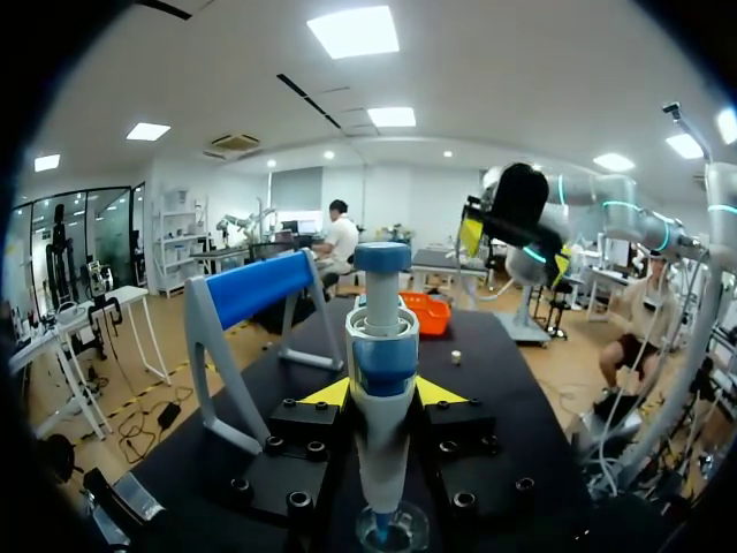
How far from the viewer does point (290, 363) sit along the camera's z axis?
0.545 m

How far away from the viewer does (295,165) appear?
507.9 cm

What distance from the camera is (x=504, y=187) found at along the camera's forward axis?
0.850 feet

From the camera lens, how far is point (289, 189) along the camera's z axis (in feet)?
18.661

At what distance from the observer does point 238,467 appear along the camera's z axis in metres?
0.244

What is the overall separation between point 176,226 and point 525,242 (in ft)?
16.588

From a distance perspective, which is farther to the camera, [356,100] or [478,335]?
[356,100]

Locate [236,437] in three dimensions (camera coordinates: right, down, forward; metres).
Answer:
(-0.232, 0.239, 0.289)

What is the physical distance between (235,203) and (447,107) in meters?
4.918

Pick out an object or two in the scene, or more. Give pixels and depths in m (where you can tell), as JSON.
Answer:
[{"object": "beaker", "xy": [392, 532]}, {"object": "pipette", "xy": [379, 370], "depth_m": 0.083}]

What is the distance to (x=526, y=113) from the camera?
2.009 m

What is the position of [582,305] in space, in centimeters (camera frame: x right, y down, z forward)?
(369.6, 32.2, 336.8)

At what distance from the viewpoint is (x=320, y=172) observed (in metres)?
5.454

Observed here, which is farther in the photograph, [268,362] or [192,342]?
[268,362]

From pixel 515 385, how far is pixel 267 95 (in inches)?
124.81

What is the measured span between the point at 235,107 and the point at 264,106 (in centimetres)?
37.4

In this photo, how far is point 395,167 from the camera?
16.559 ft

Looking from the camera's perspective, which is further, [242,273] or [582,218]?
[582,218]
